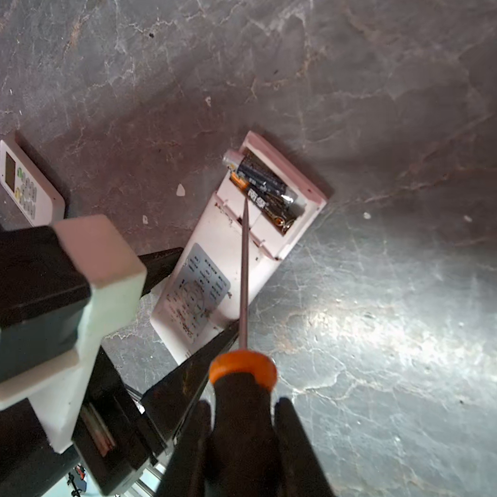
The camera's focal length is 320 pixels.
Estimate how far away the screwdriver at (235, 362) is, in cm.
9.4
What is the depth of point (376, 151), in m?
0.143
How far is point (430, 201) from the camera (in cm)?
13.3
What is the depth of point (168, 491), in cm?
6.3
